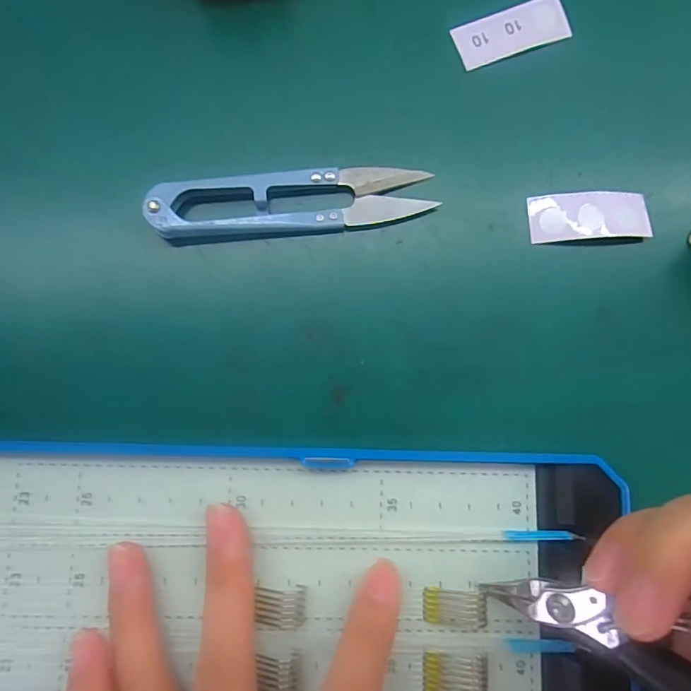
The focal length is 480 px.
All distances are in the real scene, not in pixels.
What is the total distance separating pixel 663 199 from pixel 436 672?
19.2cm

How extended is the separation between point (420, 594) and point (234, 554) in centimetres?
6.3

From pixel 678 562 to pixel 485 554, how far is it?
66 millimetres

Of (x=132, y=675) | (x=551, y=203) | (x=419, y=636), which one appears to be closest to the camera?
(x=132, y=675)

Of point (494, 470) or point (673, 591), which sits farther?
point (494, 470)

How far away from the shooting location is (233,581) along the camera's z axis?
0.15 m

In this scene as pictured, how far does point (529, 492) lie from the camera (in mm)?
168

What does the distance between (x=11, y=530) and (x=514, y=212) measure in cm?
20.8

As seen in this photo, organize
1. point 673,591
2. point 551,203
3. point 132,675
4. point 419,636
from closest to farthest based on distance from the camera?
point 673,591 < point 132,675 < point 419,636 < point 551,203

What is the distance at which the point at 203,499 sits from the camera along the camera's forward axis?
6.39 inches

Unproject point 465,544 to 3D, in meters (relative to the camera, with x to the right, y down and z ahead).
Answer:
(0.041, 0.068, 0.165)

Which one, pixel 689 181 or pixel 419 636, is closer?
pixel 419 636

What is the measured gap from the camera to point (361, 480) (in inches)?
6.55

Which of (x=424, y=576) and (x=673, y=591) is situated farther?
(x=424, y=576)

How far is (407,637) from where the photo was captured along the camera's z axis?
6.30 inches

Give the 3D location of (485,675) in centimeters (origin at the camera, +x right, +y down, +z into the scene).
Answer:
(4.5, 10.5, 15.4)

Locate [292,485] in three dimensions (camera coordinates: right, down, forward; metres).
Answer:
(-0.018, 0.048, 0.165)

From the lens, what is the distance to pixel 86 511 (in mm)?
160

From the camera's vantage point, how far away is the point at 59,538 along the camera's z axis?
15.9 cm

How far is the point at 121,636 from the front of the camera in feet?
0.47

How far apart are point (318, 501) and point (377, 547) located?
25mm

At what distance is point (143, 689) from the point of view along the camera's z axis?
14.0 centimetres

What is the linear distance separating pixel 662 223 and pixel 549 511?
0.388 feet
